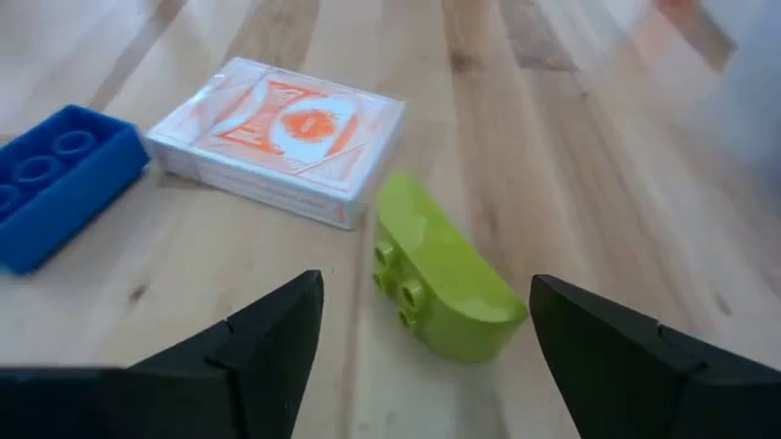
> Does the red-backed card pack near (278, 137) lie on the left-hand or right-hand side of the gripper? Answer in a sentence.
It's left for the red-backed card pack near (278, 137).
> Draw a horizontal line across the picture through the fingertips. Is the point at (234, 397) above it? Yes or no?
No.
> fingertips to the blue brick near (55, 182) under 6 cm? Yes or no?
No.
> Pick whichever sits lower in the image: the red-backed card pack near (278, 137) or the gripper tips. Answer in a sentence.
The gripper tips are lower in the image.
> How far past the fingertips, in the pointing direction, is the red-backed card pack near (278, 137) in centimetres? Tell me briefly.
Looks like 7.1 cm.
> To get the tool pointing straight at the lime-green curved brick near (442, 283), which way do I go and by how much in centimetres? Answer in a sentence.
Move 0.4 cm to the right and 0.1 cm up to align with the lime-green curved brick near (442, 283).
